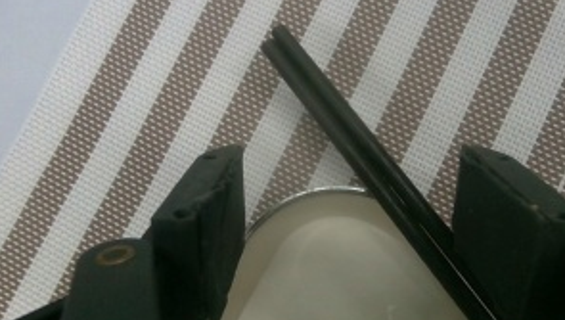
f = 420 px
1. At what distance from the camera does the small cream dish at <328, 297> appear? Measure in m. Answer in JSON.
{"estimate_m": 0.125}
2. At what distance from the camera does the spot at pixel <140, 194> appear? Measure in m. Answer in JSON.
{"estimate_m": 0.137}
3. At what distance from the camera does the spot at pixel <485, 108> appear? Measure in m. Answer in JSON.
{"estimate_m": 0.124}
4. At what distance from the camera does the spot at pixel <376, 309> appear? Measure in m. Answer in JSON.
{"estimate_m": 0.123}
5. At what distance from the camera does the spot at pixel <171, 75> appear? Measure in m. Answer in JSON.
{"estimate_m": 0.138}
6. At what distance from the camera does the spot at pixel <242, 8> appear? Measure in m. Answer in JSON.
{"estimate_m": 0.136}
